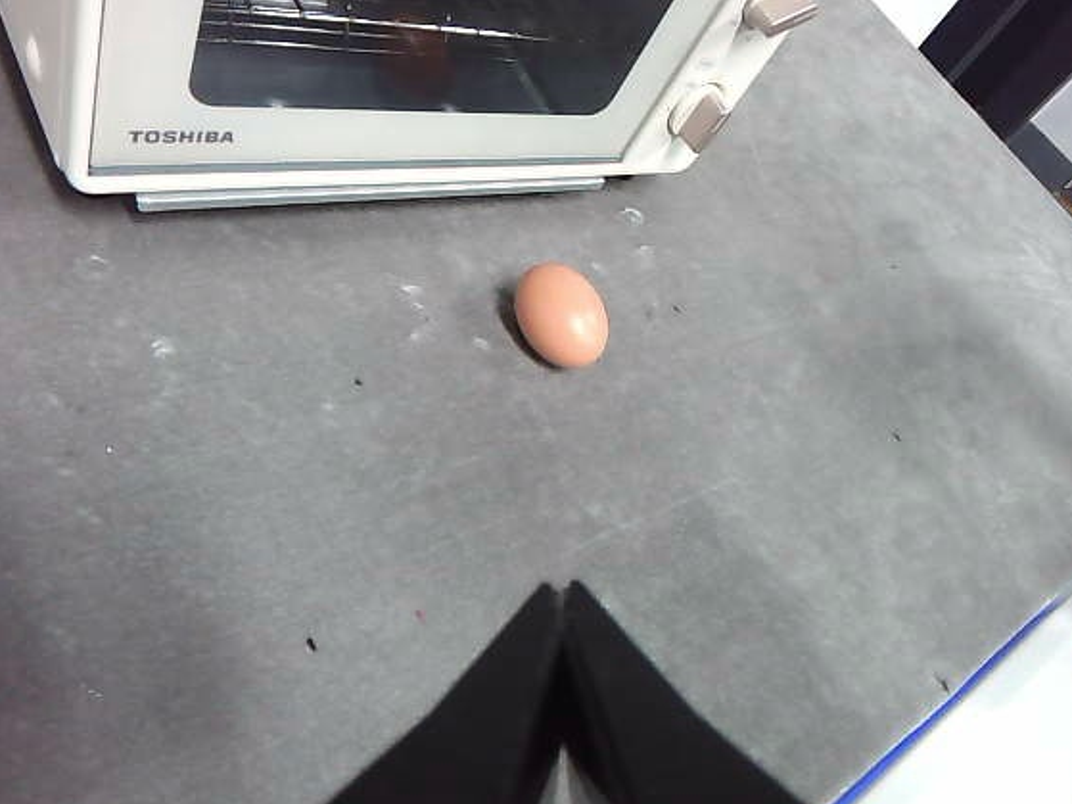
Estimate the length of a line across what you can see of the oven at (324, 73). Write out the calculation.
Physical size ≈ 37.3 cm
Edges: (22, 73), (758, 73)
Apparent size = 758 - 22 = 736 px
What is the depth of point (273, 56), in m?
0.342
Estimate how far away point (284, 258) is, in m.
0.414
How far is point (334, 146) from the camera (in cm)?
40.3
